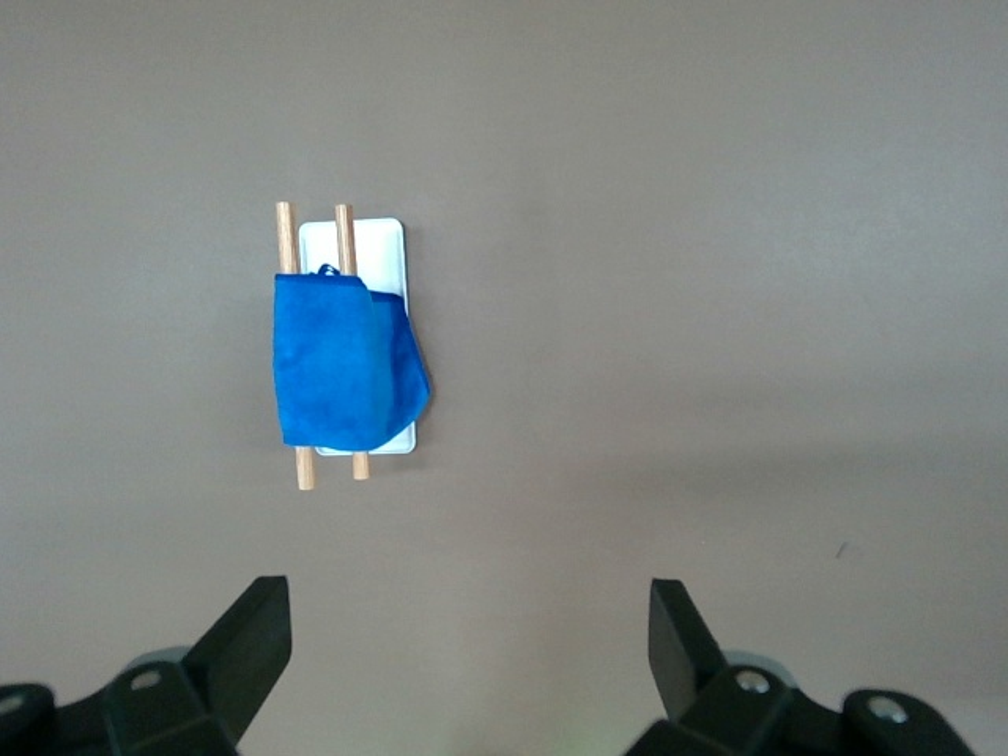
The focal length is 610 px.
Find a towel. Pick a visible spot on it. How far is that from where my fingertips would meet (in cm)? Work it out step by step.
Where the fingertips would meet: at (470, 615), depth ≈ 16.4 cm
Towel: at (352, 381), depth ≈ 52.3 cm
Forward = object depth - fingertip depth = 52.3 - 16.4 = 35.9 cm
Right of the fingertips ≈ -12.4 cm
Down from the fingertips ≈ -6.5 cm
Distance = sqrt(forward^2 + right^2 + down^2) = sqrt(35.9^2 + (-12.4)^2 + (-6.5)^2) = 38.5 cm
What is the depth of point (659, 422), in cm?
63.8
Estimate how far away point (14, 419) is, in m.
0.659
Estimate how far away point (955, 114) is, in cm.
59.8
